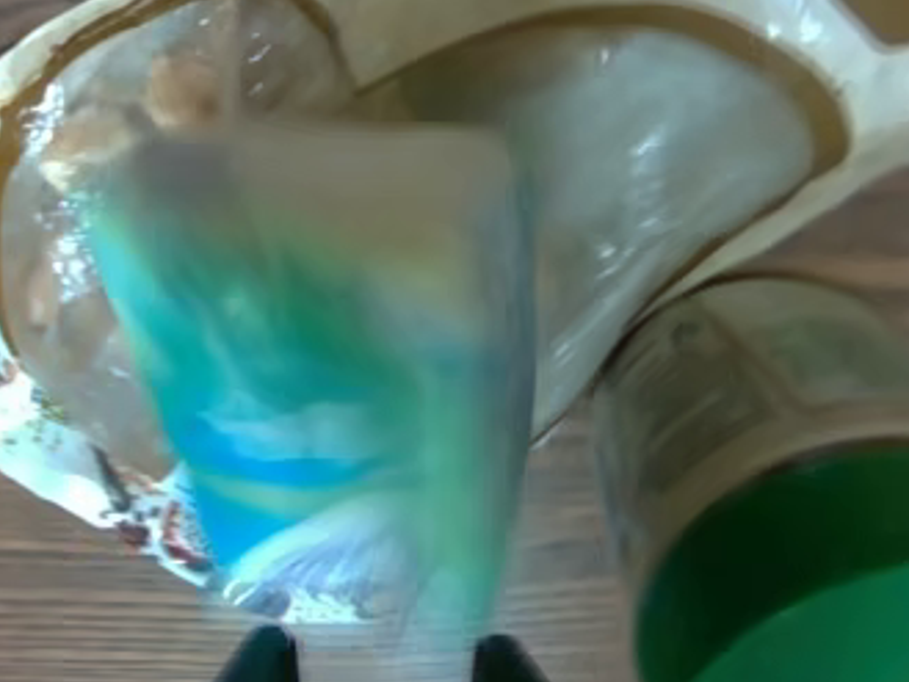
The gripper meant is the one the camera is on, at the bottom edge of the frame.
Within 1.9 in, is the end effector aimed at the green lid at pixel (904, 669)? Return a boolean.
False
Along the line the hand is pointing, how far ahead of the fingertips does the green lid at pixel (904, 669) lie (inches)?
0.6 in.
